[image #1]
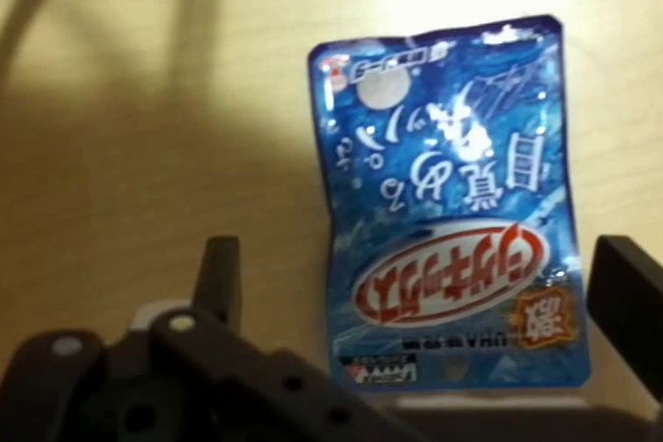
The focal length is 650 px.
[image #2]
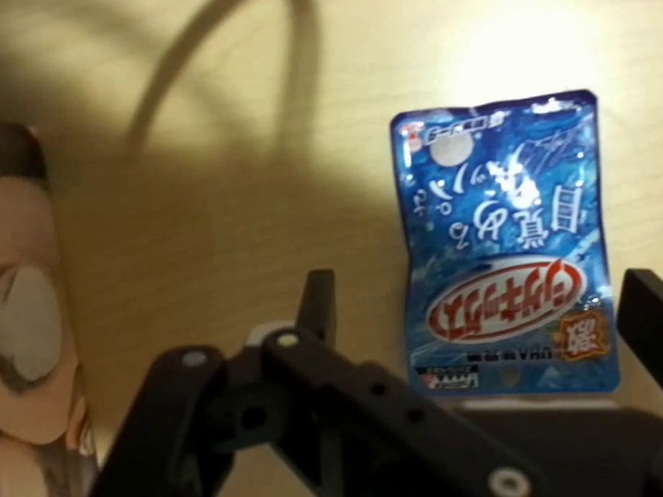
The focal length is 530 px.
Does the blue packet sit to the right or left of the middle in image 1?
right
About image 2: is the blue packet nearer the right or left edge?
right
